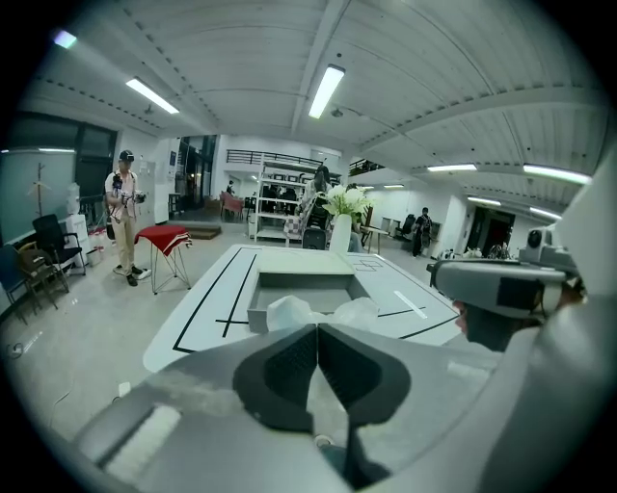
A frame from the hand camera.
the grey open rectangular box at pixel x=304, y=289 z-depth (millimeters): 344
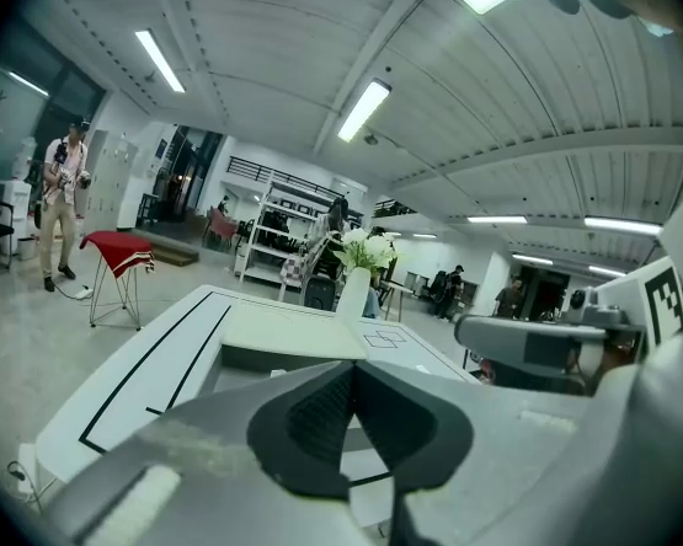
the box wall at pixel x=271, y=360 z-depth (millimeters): 254
